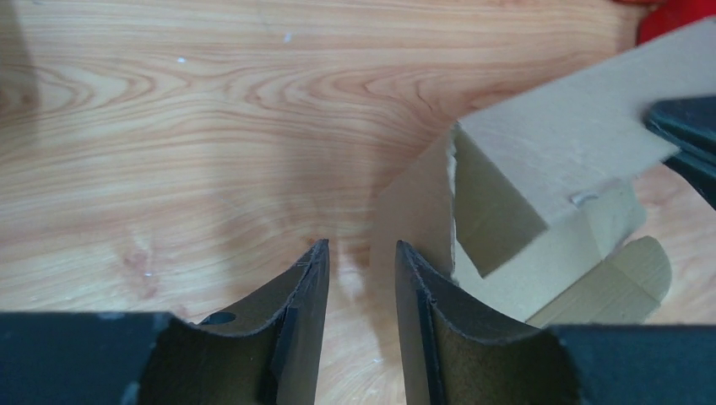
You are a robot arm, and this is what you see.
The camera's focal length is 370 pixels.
estimated 3D distance, pixel (133, 186) to pixel (647, 213) (metres)	0.41
shallower of pixel (135, 237) and pixel (442, 58)	pixel (135, 237)
nearest to cam (pixel (133, 186)|pixel (368, 303))	pixel (133, 186)
